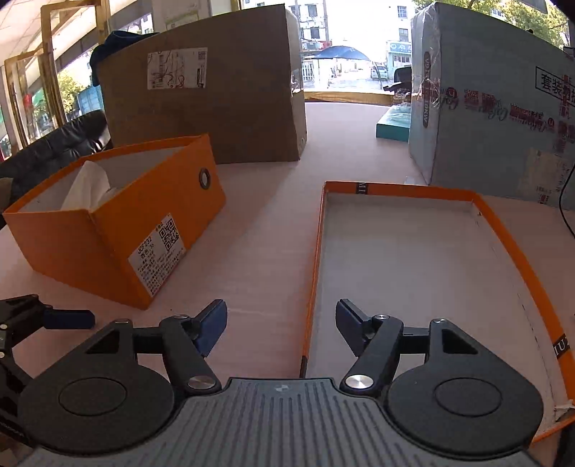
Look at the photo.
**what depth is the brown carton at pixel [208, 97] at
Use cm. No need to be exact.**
It's roughly 42cm from the lens.

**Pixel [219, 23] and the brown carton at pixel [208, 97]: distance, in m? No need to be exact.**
I get 0.14m.

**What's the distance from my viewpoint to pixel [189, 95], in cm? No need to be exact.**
Its depth is about 42cm.

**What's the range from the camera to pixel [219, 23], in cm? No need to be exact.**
Depth: 33cm.

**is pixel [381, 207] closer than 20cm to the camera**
No

